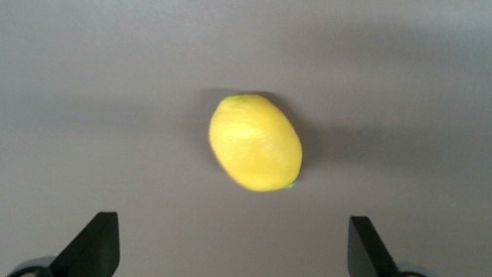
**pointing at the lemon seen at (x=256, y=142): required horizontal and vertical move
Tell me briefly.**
Move 0.8 cm right and 0.9 cm up.

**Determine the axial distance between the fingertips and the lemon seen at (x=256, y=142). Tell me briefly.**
13.1 cm forward.

